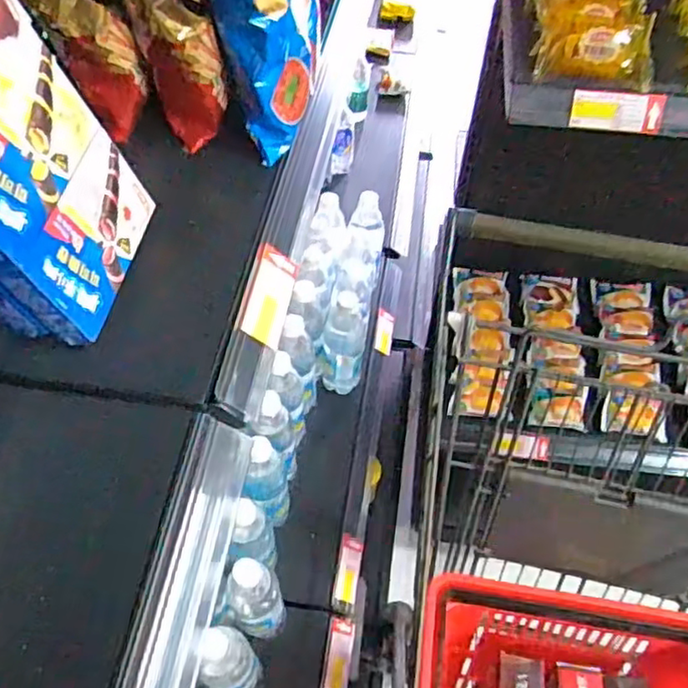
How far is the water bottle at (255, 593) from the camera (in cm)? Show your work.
Opposite edges: (244, 557), (263, 639)
Real size ≈ 10.9 cm
Apparent size = sqrt((263 - 244)^2 + (639 - 557)^2) = 84 px
Focal length ≈ 660 px
Distance from the camera = focal length * real size / apparent size = 660 * 10.9 / 84 = 85.6 cm
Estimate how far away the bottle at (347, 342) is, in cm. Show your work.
Opposite edges: (351, 290), (336, 393)
Real size ≈ 17.3 cm
Apparent size = sqrt((351 - 336)^2 + (393 - 290)^2) = 104 px
Distance from the camera = focal length * real size / apparent size = 660 * 17.3 / 104 = 109.8 cm
